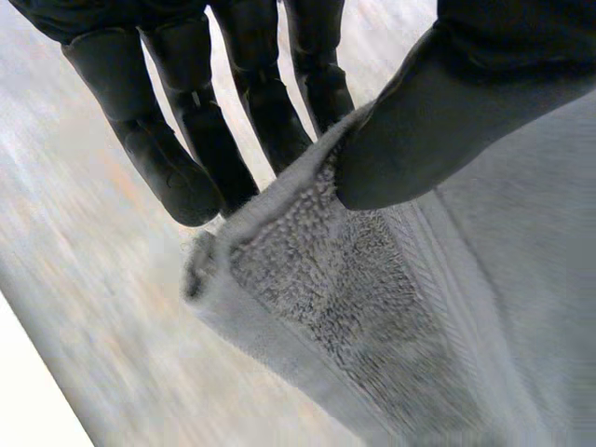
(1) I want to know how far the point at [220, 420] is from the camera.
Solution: About 51.3cm.
